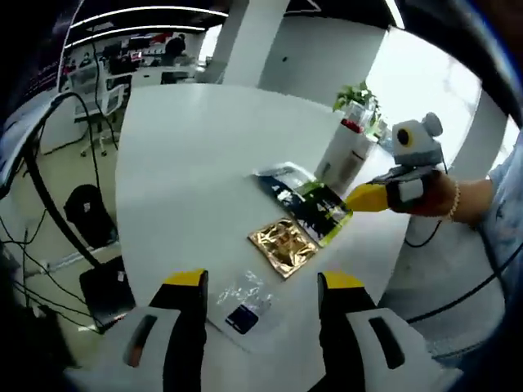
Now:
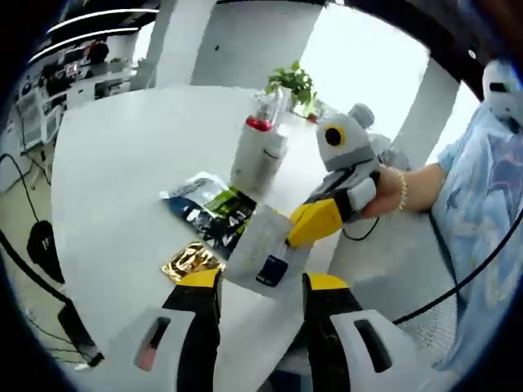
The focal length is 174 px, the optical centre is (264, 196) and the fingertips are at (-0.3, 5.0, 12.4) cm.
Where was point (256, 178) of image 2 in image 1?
[340, 176]
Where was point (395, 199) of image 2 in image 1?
[447, 204]
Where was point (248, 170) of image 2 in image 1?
[336, 166]
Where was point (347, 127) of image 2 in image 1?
[415, 132]
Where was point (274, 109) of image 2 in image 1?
[364, 116]
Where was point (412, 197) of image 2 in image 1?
[464, 206]
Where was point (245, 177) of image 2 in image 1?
[332, 173]
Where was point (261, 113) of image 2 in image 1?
[355, 116]
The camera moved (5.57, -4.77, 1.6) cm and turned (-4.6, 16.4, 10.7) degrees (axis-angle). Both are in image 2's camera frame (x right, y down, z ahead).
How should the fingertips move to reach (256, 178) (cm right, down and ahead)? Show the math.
In image 1: (340, 176)
Lens distortion: too large to triangulate
Estimated depth ≈ 29.9 cm
Right of the camera = (x − centre x) × depth ÷ focal length = (256 − 264) × 29.9 ÷ 174 = -1.4 cm
Down from the camera = (y − centre y) × depth ÷ focal length = (178 − 196) × 29.9 ÷ 174 = -3.1 cm
From the fingertips = (right, down, depth) − fingertips = (-1.4, -3.1, 29.9) − (-0.3, 5.0, 12.4) = (-1.1, -8.1, 17.5) cm
Would the fingertips close on that exact spot? no
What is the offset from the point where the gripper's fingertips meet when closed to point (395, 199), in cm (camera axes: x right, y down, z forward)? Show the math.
In image 1: (447, 204)
Lens distortion: too large to triangulate
Estimated depth ≈ 20.0 cm
Right of the camera ≈ 19.0 cm
Down from the camera ≈ 0.5 cm
From the fingertips = (right, down, depth) − fingertips = (19.0, 0.5, 20.0) − (-0.3, 5.0, 12.4) = (19.3, -4.5, 7.6) cm
Would the fingertips close on that exact spot? no
